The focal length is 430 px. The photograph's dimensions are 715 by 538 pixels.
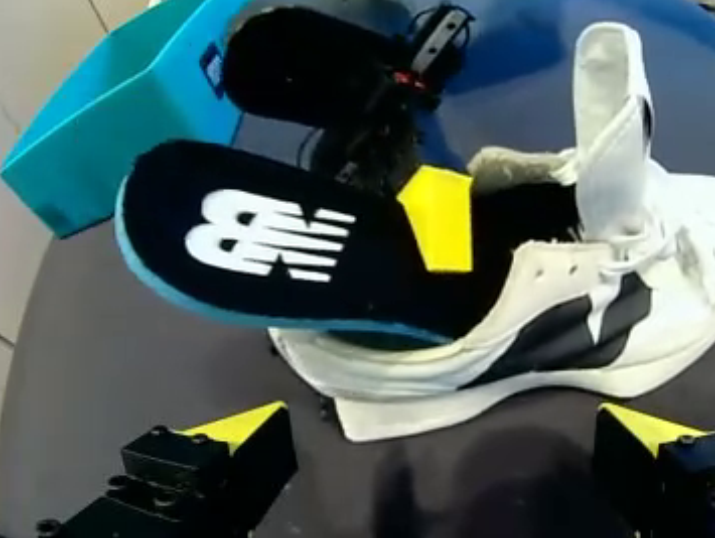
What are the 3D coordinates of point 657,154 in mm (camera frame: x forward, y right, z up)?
(267, 234, 92)

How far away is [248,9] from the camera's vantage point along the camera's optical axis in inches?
6.66

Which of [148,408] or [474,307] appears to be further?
[148,408]

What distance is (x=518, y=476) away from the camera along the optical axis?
19.2 cm

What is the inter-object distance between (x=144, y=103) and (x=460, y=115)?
0.296 meters

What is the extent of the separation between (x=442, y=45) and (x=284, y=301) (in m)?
0.135

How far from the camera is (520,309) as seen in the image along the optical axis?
0.522ft

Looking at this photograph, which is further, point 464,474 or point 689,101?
point 689,101

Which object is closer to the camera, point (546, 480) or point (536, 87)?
point (546, 480)

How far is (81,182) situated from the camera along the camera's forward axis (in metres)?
0.414

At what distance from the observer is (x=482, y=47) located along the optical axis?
0.417m

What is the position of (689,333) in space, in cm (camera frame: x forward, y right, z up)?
(16.5, 16.4, -3.6)

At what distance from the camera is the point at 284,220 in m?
0.133

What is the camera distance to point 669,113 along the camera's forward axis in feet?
0.932

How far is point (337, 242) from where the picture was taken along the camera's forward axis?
14.2cm

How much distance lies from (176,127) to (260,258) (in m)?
0.316

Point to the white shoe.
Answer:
(611, 289)

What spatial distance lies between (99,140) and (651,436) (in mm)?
476
